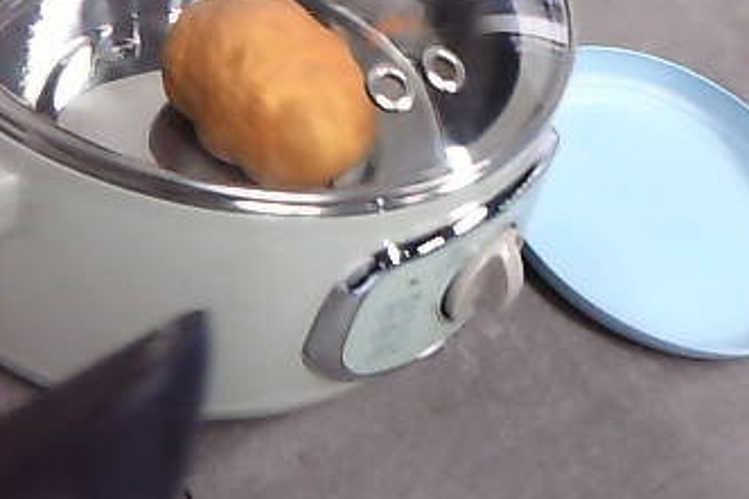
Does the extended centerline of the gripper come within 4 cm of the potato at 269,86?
No.
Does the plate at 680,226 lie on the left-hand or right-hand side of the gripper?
right
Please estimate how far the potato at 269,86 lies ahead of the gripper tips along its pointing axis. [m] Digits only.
0.23
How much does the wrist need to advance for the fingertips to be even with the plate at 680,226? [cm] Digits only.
36
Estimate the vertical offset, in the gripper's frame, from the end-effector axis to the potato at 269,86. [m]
0.04 down
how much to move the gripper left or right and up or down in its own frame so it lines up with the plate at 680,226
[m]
0.09 right; 0.16 down
